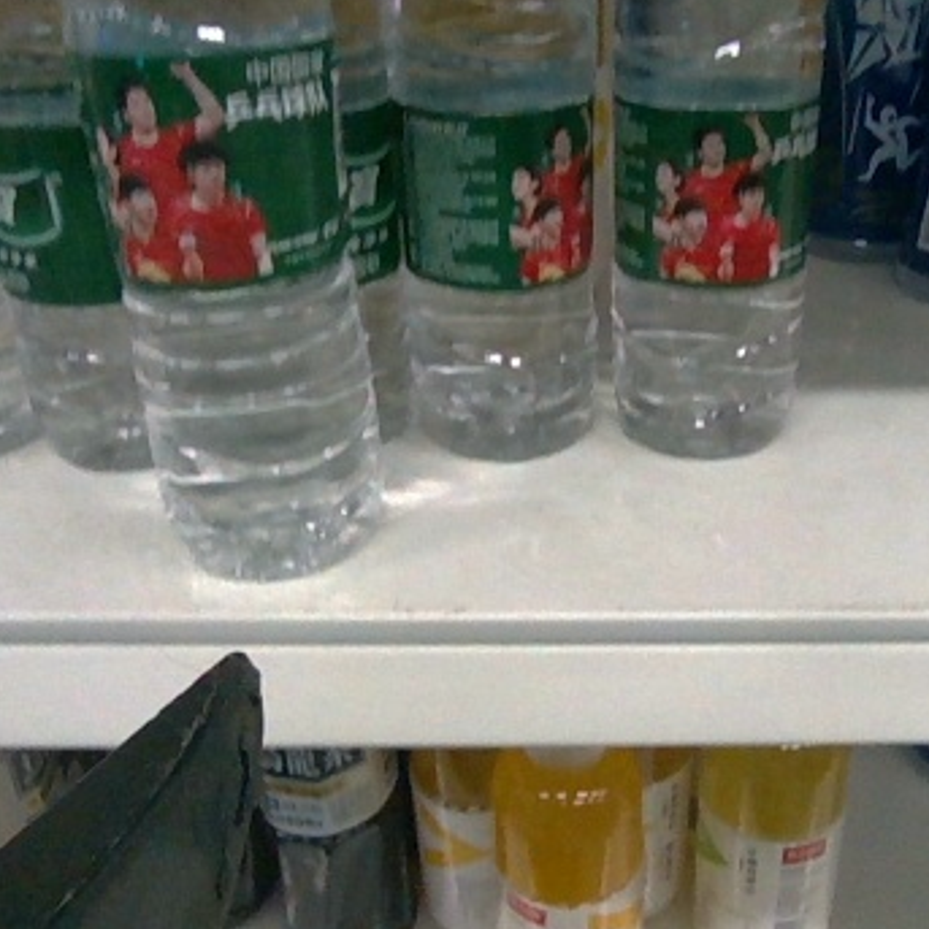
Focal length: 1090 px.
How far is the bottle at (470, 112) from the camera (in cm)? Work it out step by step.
Physical size: about 5.2 cm
Endpoints: (406, 115), (587, 107)
Apparent size = sqrt((587 - 406)^2 + (115 - 107)^2) = 181 px
Distance = focal length * physical size / apparent size = 1090 * 5.2 / 181 = 31.3 cm
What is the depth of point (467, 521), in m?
0.33
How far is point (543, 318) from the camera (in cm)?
33.8
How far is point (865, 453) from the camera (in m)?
0.37
